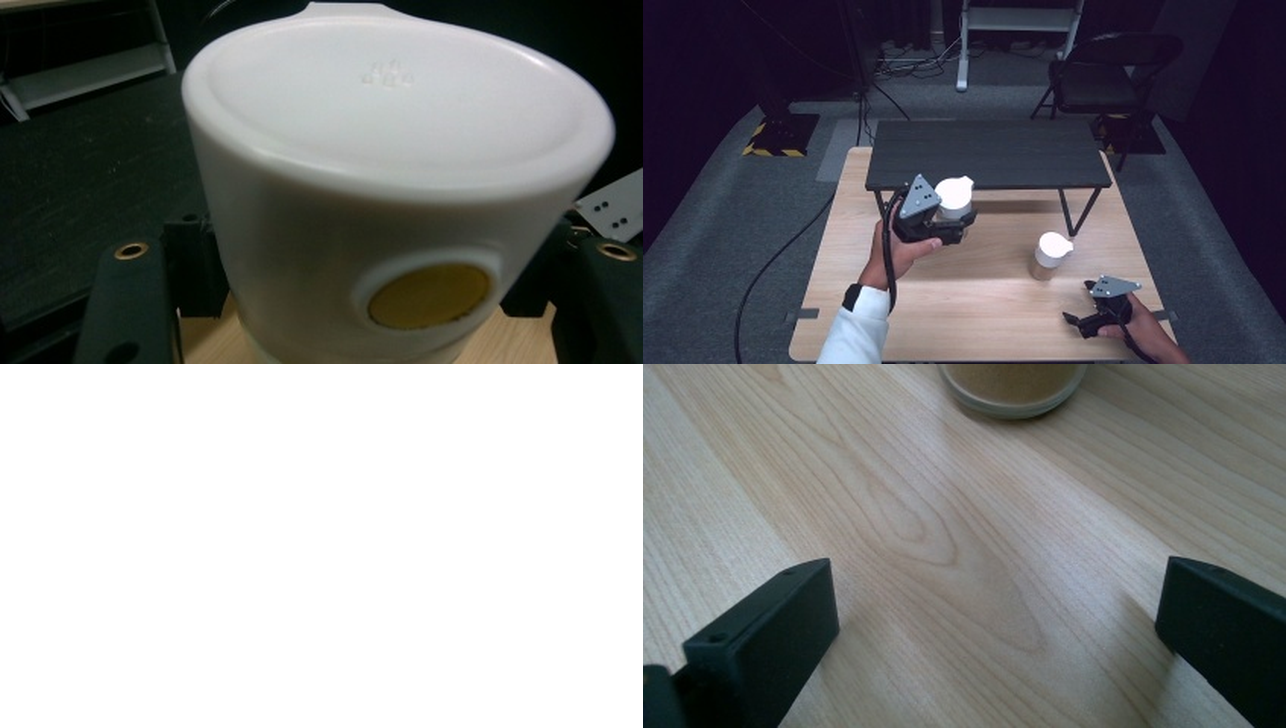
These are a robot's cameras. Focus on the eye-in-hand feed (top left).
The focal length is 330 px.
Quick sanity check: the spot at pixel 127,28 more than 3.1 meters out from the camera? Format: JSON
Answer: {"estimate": false}
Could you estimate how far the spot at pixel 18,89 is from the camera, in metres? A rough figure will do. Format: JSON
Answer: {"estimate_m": 1.5}
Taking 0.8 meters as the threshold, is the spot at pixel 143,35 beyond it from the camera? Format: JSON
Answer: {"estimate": true}
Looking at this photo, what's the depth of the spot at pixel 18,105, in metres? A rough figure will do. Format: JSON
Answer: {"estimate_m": 1.5}
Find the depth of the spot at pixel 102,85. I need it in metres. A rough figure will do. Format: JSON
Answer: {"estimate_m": 1.7}
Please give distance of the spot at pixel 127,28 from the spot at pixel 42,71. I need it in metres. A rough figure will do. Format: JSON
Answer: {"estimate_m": 0.4}
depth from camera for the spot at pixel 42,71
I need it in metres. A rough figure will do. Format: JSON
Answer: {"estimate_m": 1.5}
